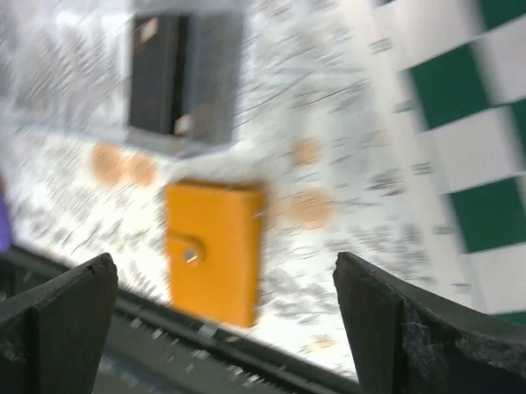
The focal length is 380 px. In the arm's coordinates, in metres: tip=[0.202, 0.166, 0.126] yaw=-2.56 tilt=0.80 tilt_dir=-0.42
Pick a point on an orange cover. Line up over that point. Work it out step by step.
Orange cover: pixel (214, 211)
Going straight down, the gripper lands at: (317, 206)
Error right in the image ≈ -0.069 m
Error up in the image ≈ -0.007 m
Image right, in the arm's axes = (cos(yaw), sin(yaw)) = (cos(-2.56), sin(-2.56)) = (-0.836, -0.549)
Image up, in the arm's axes = (-sin(yaw), cos(yaw)) = (0.549, -0.836)
Move = error right × image right + error up × image up = -0.069 × (-0.836, -0.549) + (-0.007) × (0.549, -0.836) = (0.054, 0.044) m
New position = tip + move = (0.202, 0.166) + (0.054, 0.044) = (0.256, 0.210) m
Distance to move = √(0.054² + 0.044²) = 0.070 m
Lined up already (within 0.02 m)? 0.070 ≥ 0.02, so no
